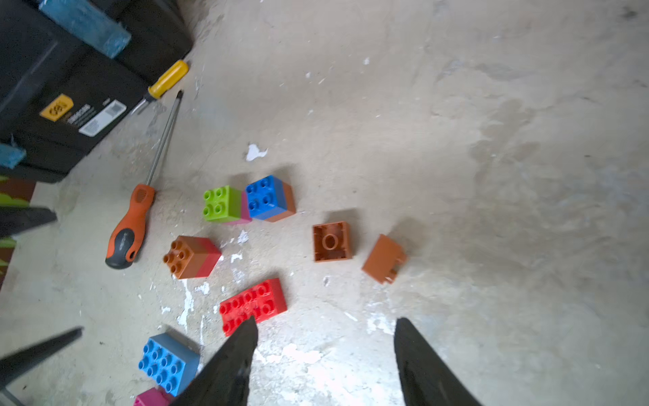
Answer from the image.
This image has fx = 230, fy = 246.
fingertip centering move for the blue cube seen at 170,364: Left by 16.5 cm / down by 16.6 cm
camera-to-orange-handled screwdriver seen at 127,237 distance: 30.2 cm
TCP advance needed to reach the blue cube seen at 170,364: 8.2 cm
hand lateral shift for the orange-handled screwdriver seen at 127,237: Left by 26.2 cm
